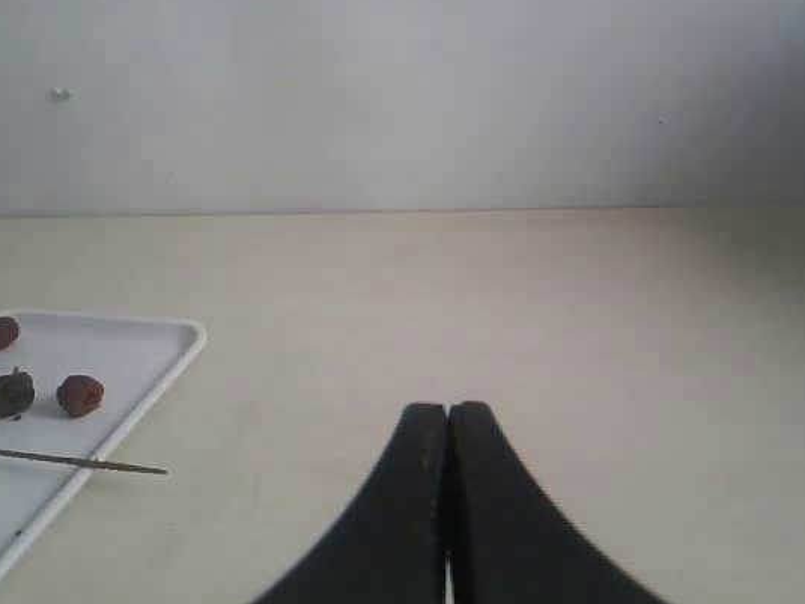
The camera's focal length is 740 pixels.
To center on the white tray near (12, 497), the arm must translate left.
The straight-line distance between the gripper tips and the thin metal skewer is 41 cm.
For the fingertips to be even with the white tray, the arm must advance 23 cm.
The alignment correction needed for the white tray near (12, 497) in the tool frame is 23 cm left and 19 cm down.
